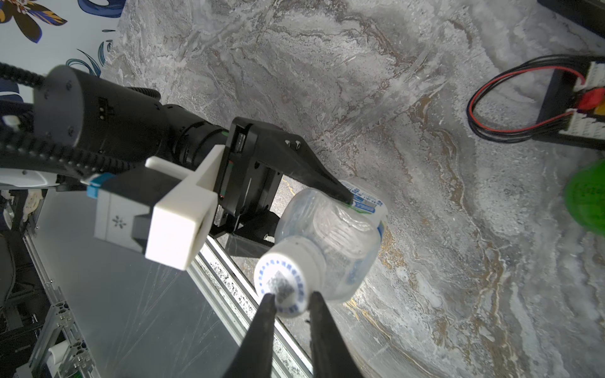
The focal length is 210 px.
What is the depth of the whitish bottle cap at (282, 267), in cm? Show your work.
True size ≈ 2.5 cm
Edge pixels: (266, 253), (312, 292)
Size in the image = √((312 - 266)² + (292 - 253)²) = 60 px
Depth = focal length · true size / size in the image = 210 · 2.5 / 60 = 8.8 cm
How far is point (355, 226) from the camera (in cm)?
13.9
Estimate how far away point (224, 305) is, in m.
0.35
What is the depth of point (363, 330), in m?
0.27
